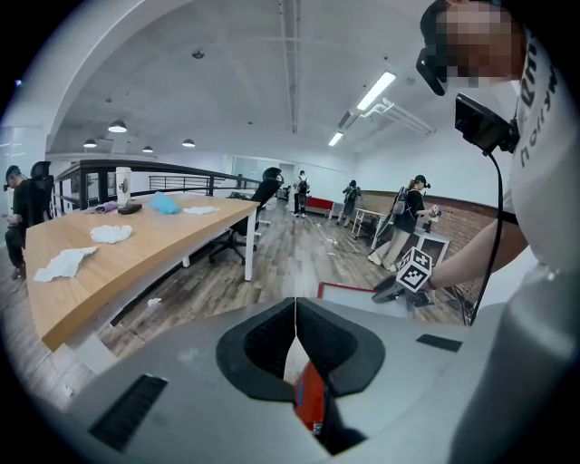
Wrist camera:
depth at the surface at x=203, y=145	4.67m
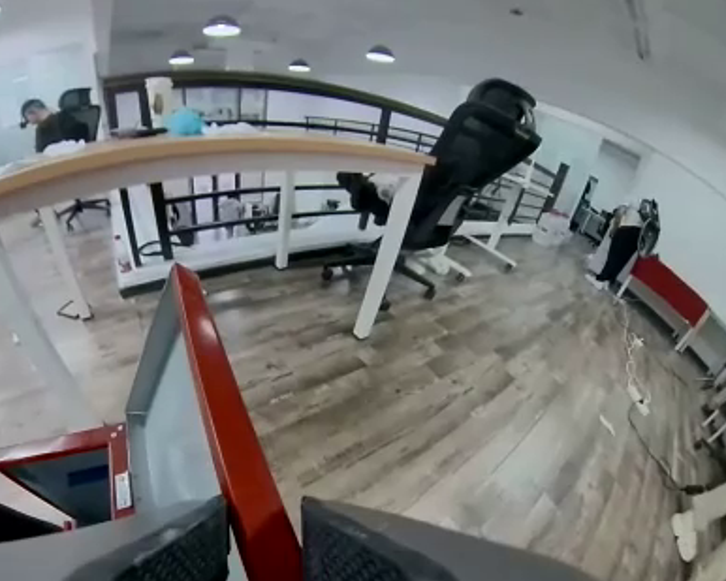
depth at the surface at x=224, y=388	0.11m
